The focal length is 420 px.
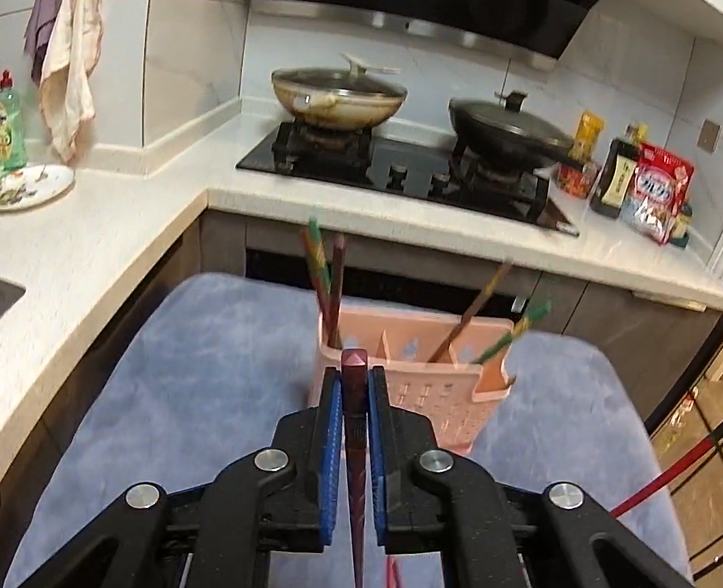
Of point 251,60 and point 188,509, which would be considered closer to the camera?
point 188,509

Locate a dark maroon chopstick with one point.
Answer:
[354,474]

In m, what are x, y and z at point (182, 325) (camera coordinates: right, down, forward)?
(-0.228, 0.042, 0.505)

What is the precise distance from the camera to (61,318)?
0.388 metres

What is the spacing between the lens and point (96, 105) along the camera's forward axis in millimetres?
634

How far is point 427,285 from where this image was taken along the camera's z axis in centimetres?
82.6

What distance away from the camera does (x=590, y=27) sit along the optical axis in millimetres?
949

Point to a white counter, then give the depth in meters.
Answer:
[92,249], 0.500 meters

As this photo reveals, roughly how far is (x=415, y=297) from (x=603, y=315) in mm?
447

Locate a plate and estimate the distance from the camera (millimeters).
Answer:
[29, 186], 591 millimeters

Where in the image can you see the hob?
(400, 166)

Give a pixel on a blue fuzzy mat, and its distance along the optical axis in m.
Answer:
(215,372), 0.457 m

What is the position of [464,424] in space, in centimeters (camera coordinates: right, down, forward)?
(10.1, 13.0, 39.3)

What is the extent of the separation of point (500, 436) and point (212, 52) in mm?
1013

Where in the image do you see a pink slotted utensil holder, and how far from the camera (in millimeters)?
(421, 392), 350 millimeters

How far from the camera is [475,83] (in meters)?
1.099

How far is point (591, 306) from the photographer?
0.835 m

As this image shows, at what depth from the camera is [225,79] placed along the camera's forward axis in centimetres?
100.5

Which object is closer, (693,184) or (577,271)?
(577,271)

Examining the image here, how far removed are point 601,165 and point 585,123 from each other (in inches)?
6.40

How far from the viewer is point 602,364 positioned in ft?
1.967

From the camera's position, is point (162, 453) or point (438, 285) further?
point (438, 285)

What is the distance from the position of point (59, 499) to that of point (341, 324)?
0.322 m
